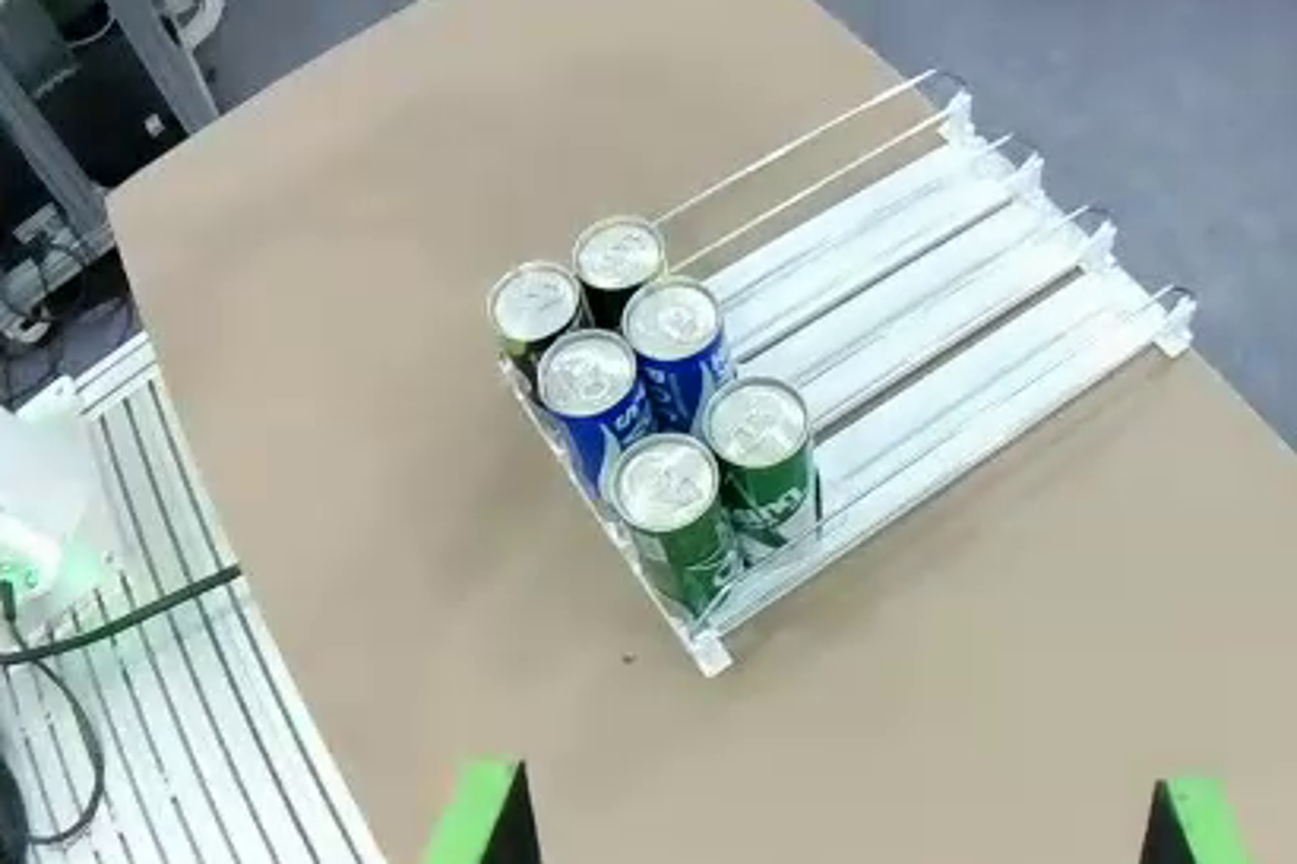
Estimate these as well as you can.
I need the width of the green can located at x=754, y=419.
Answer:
4.5 centimeters.
